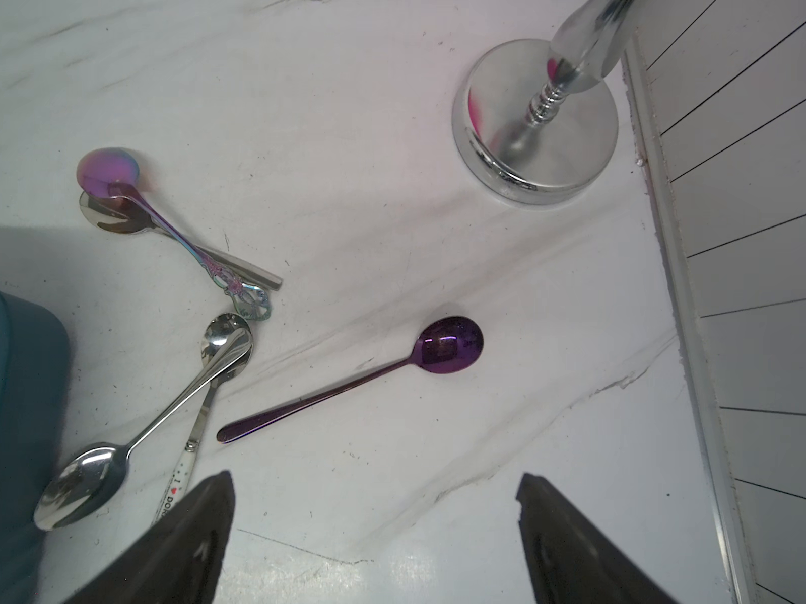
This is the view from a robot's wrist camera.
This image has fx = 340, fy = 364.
From the wrist camera's view, if the gripper slides left, is it moving away from or toward the iridescent spoon located at (108, 170)? Toward.
If your eyes travel up the frame, which of the dark purple spoon located at (447, 349) or the iridescent spoon located at (108, 170) is the final one they meet? The iridescent spoon.
Supposing the image were spun a quarter turn four times, would the iridescent spoon located at (108, 170) lie to the right or left of the dark purple spoon located at (447, 349)? Left.
In standard image coordinates, where y grows downward, which of the dark purple spoon located at (447, 349) or the iridescent spoon located at (108, 170) has the larger y value? The dark purple spoon.
